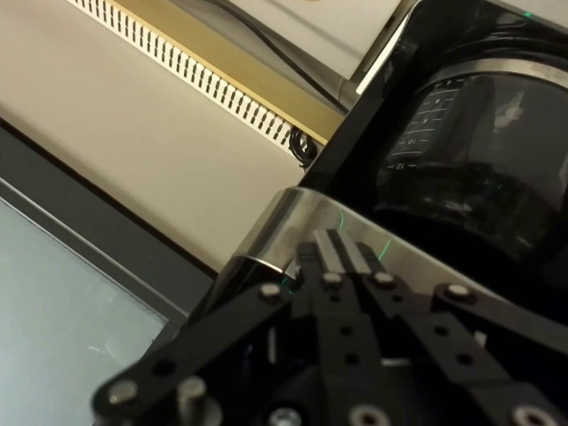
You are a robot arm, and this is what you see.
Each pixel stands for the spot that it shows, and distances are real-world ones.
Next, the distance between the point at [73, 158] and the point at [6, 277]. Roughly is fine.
21 cm
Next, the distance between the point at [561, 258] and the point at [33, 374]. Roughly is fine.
69 cm
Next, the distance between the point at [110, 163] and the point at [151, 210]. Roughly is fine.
9 cm
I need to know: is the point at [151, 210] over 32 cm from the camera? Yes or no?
yes
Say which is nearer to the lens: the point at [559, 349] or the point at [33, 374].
the point at [559, 349]
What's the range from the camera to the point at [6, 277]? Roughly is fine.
62 cm
